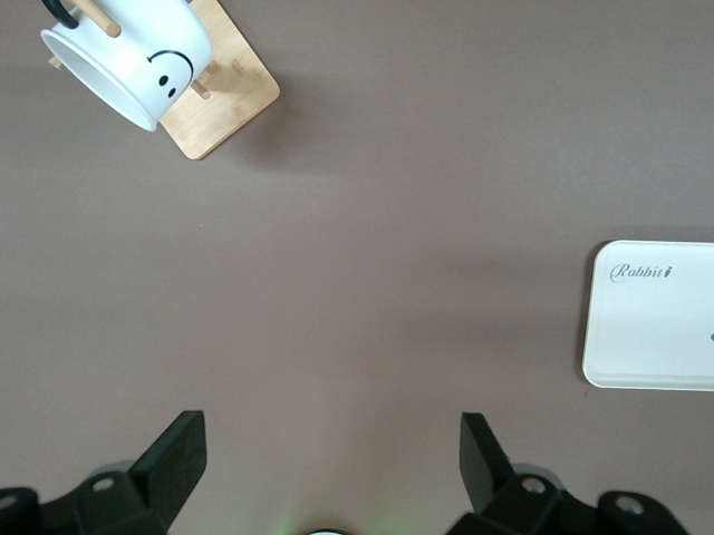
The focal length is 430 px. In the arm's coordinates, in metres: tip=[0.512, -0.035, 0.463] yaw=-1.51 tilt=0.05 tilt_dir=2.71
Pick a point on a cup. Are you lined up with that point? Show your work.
Cup: pixel (140, 69)
Where the gripper would land: (360, 273)
Error right in the picture ~ -0.152 m
Error up in the picture ~ 0.196 m
Picture right, in the arm's axes = (cos(yaw), sin(yaw)) = (cos(-1.51), sin(-1.51)) = (0.061, -0.998)
Picture up, in the arm's axes = (-sin(yaw), cos(yaw)) = (0.998, 0.061)
Move = error right * picture right + error up * picture up = -0.152 * (0.061, -0.998) + 0.196 * (0.998, 0.061) = (0.186, 0.164) m
Goal = tip + move = (0.512, -0.035) + (0.186, 0.164) = (0.698, 0.129) m
Length of the move = sqrt(0.186**2 + 0.164**2) = 0.248 m
Lined up (within 0.02 m)? 0.248 >= 0.02, so no
